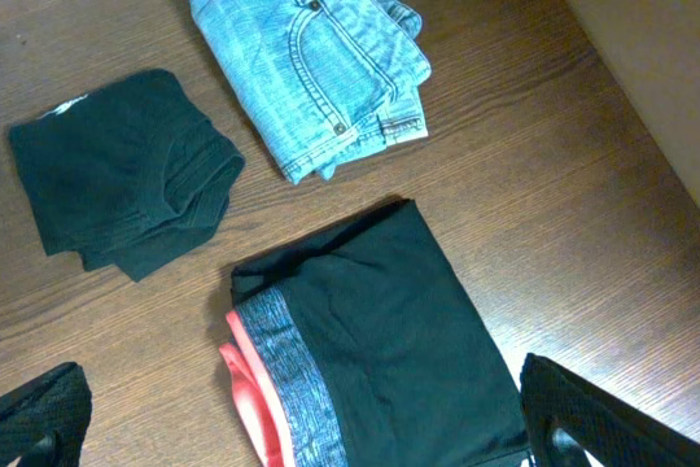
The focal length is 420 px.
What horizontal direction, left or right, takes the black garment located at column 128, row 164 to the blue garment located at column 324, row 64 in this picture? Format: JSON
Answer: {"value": "right"}
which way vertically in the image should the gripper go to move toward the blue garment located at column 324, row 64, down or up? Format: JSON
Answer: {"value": "up"}
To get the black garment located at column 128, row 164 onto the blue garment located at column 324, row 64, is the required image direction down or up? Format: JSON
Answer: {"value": "up"}
